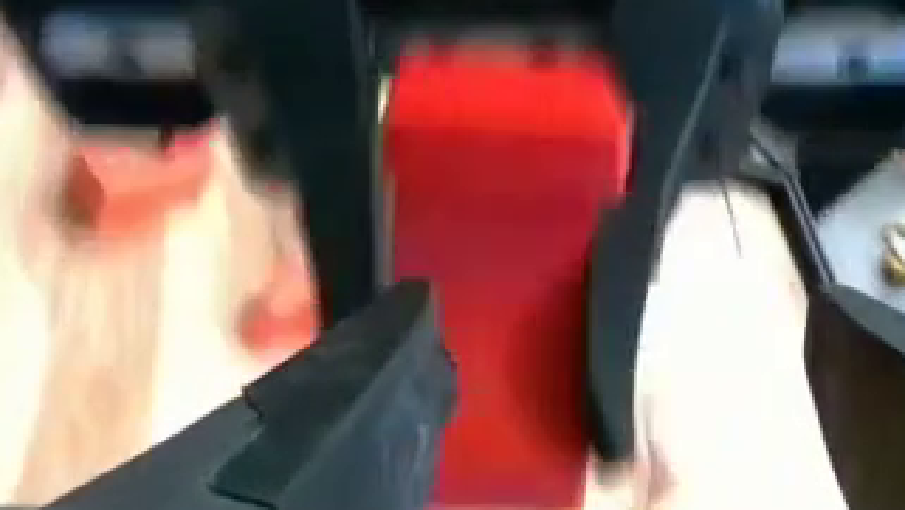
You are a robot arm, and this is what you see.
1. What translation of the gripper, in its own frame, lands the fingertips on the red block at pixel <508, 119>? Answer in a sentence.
Seen from the gripper's frame, the fingertips reach the red block at pixel <508, 119> by moving 0.6 in to the left, 0.9 in up and 0.3 in forward.
